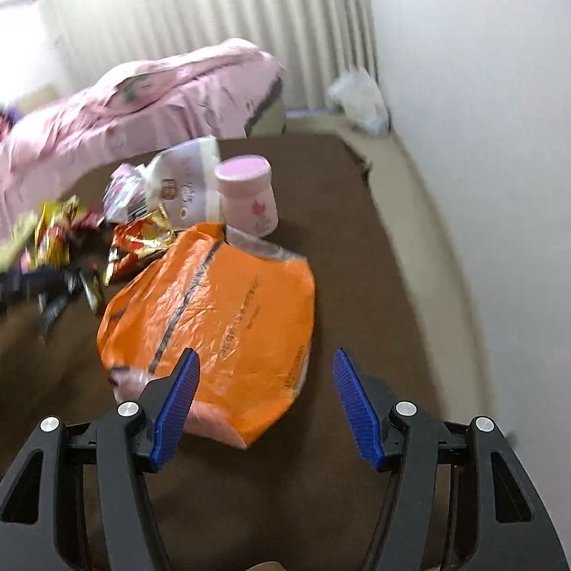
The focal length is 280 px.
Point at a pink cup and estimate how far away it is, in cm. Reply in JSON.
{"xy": [250, 195], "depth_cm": 23.4}
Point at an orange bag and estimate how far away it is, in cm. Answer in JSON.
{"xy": [215, 323], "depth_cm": 15.5}
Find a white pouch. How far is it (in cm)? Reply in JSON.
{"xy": [183, 186], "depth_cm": 26.7}
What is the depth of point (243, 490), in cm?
12.5
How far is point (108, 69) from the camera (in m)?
1.780
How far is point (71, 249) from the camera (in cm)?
30.4
